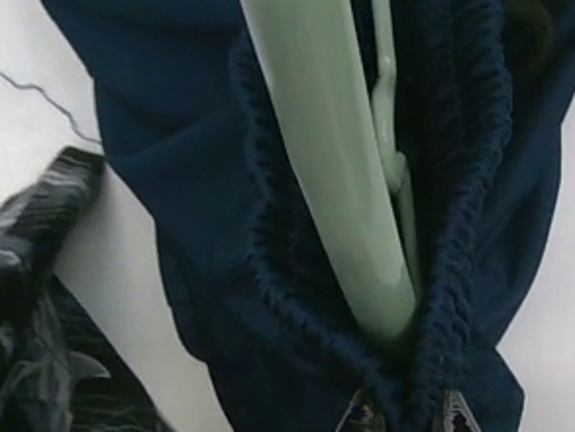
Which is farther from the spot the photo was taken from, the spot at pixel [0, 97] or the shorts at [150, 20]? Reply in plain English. That would be the spot at pixel [0, 97].
